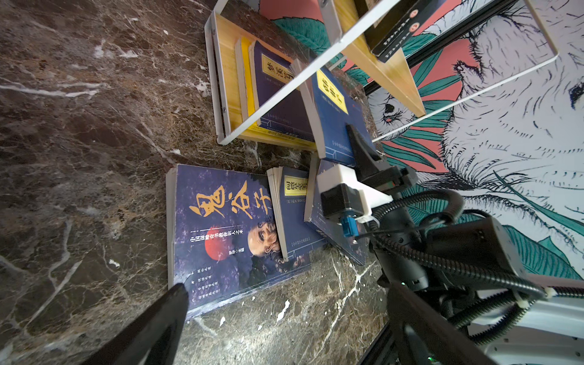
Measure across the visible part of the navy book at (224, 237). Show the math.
Physical size ≈ 15.8 cm
Edges: (195, 166), (248, 294)
Apparent size = √((248 − 195)² + (294 − 166)²) = 139 px
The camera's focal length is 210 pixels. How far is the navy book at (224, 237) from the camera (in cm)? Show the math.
Depth = focal length × physical size / apparent size = 210 × 15.8 / 139 = 23.9 cm
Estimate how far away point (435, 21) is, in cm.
65.5
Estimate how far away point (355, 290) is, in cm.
42.2
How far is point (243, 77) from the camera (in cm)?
30.5
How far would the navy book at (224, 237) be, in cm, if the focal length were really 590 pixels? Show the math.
Depth = focal length × physical size / apparent size = 590 × 15.8 / 139 = 67.1 cm
